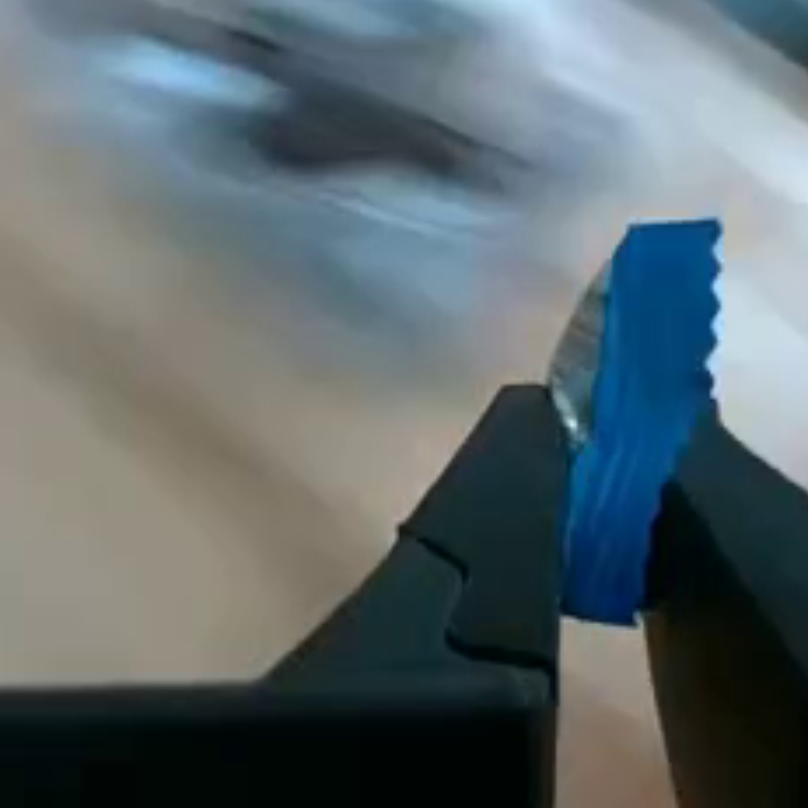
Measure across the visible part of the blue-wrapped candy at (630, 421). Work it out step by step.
Actual span: about 1.1 cm
Edge pixels: (566, 418), (695, 424)
Apparent span = sqrt((695 - 566)^2 + (424 - 418)^2) = 129 px
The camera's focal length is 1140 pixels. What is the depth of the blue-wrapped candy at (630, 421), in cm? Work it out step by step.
Depth = focal length * actual span / apparent span = 1140 * 1.1 / 129 = 9.7 cm
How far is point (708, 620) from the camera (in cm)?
7.9
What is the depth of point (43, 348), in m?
0.262
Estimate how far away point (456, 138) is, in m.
0.321
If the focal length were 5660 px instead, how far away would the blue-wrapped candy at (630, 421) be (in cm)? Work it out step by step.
Depth = focal length * actual span / apparent span = 5660 * 1.1 / 129 = 48.3 cm
